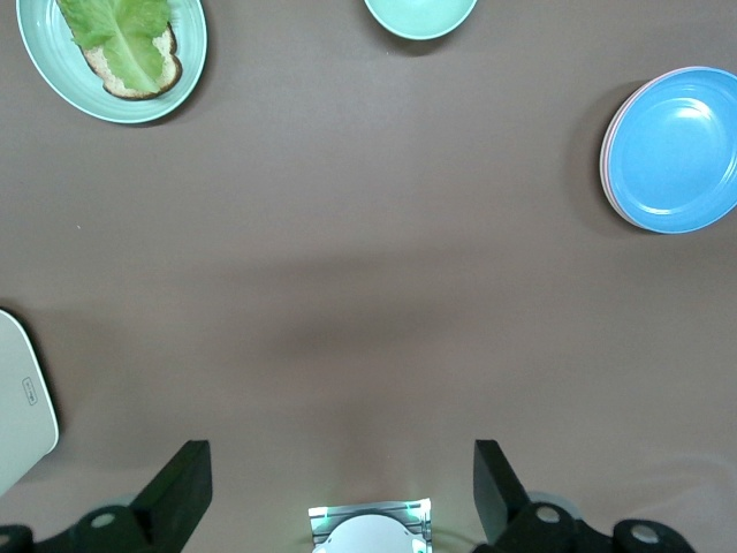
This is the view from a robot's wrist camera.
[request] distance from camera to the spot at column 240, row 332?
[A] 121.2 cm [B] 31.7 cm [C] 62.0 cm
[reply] [C]
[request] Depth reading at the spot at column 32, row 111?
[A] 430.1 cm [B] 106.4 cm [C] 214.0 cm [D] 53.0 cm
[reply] [D]
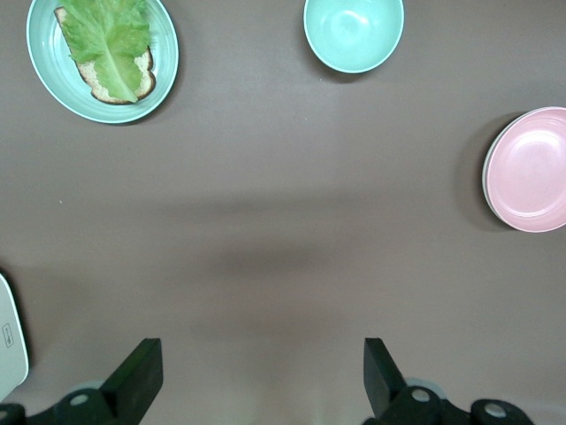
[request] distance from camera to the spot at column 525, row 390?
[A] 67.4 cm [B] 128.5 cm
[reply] [A]
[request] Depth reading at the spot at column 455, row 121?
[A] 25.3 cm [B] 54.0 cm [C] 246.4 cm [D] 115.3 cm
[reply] [B]
